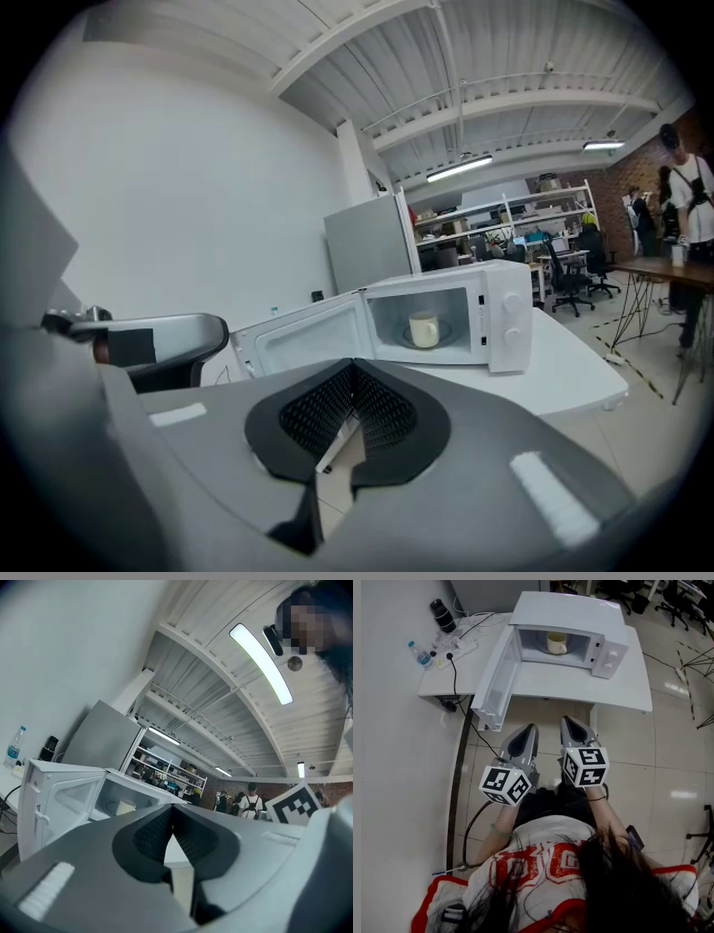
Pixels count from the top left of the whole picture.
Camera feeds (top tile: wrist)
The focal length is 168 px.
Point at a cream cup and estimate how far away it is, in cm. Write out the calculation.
Location: (423, 330)
Edges: (409, 331), (438, 328)
Size in pixels = √((438 - 409)² + (331 - 328)²) = 29 px
True size ≈ 8.0 cm
Depth = focal length × true size / size in pixels = 168 × 8.0 / 29 = 46.3 cm
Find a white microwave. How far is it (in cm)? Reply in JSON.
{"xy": [504, 314], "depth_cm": 27.0}
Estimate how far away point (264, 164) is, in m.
0.83
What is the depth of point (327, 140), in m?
1.43
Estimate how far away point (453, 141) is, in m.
1.90
